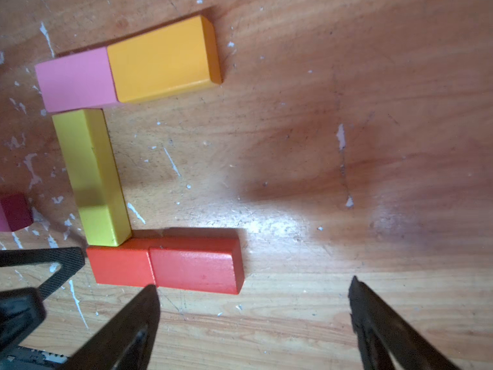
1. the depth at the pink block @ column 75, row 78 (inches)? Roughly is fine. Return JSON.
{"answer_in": 5}
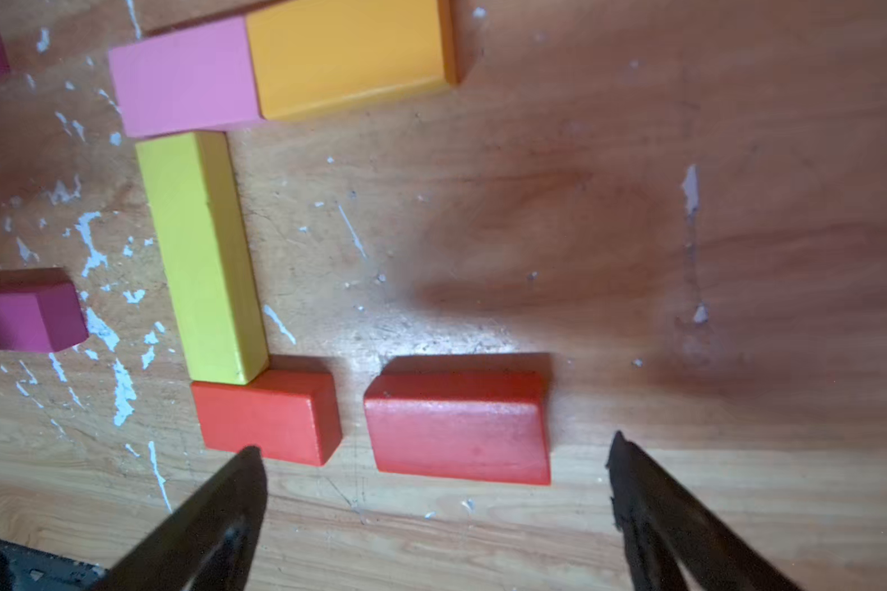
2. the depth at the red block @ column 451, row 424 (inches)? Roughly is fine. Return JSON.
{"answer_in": 5}
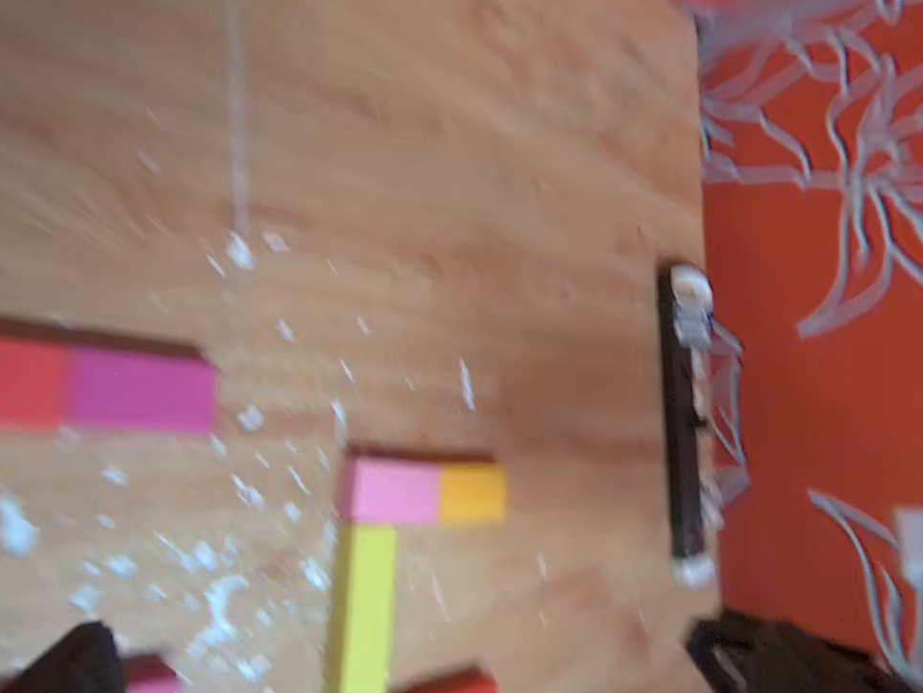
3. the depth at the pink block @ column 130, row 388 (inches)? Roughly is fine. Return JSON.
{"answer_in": 10}
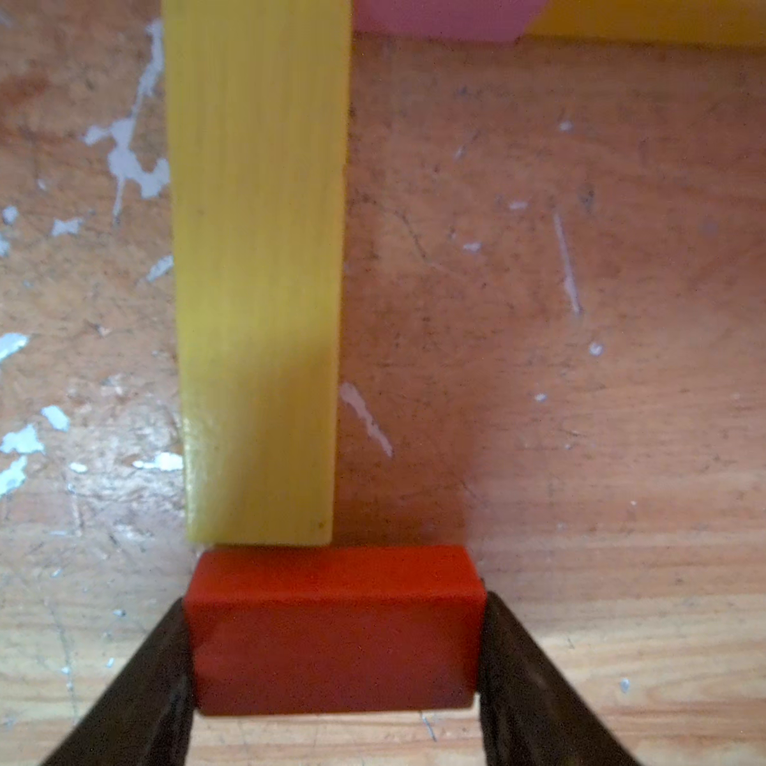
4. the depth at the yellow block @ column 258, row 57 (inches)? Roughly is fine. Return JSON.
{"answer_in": 3}
